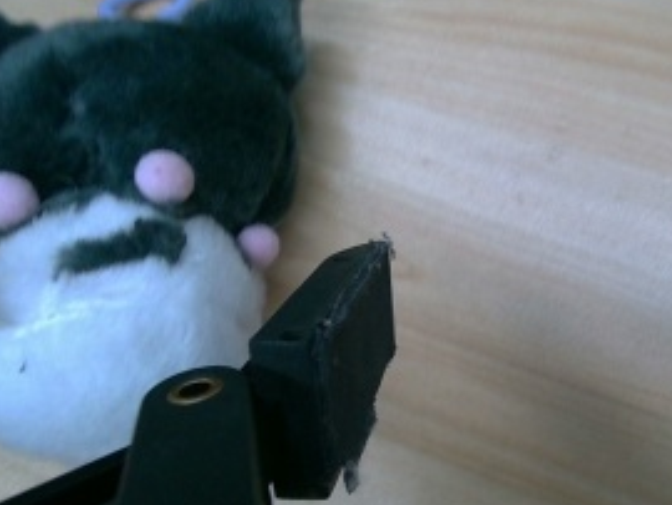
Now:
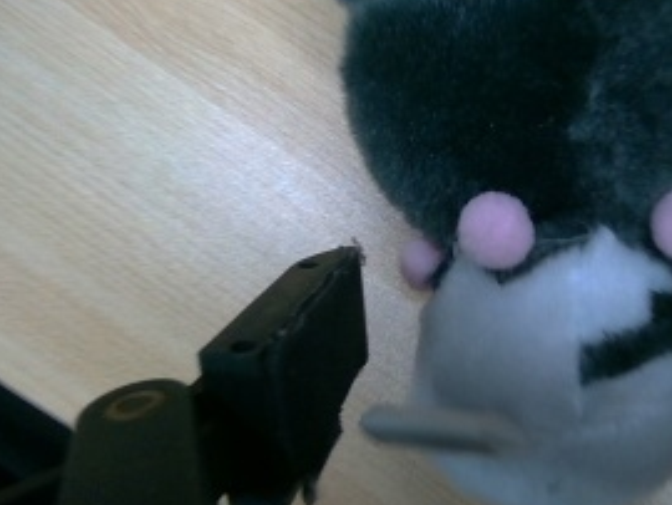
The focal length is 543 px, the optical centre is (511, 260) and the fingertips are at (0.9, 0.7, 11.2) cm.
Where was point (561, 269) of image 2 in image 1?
[55, 215]
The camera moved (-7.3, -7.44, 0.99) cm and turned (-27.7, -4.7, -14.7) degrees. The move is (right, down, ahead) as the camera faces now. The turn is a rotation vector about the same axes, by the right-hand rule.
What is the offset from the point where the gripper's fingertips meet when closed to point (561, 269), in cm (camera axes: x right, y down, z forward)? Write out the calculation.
Match in image 1: (55, 215)
Lens distortion: small
With the camera's turn undone = (55, 215) rotated by (27.7, 4.7, 14.7) degrees = (98, -208)
Shift in y = -208 - 269 = -477 px
Pixels from centre = -208 - 260 = -468 px
Depth = (focal length * move down - pixels from centre * move ahead) / shift = (543 * (-7.44) - (-468) * 0.99) / (-477) = (-4039.92 - (-463.32)) / (-477) = -3576.6 / (-477) = 7.5 cm
Right of the camera = (x - centre x) * depth / focal length = (561 - 511) * 7.5 / 543 = 0.7 cm
Down from the camera = (y - centre y) * depth / focal length = (269 - 260) * 7.5 / 543 = 0.1 cm
From the fingertips = (right, down, depth) - fingertips = (0.7, 0.1, 7.5) - (0.9, 0.7, 11.2) = (-0.2, -0.6, -3.7) cm
Would closing now pinch that exact spot? maybe
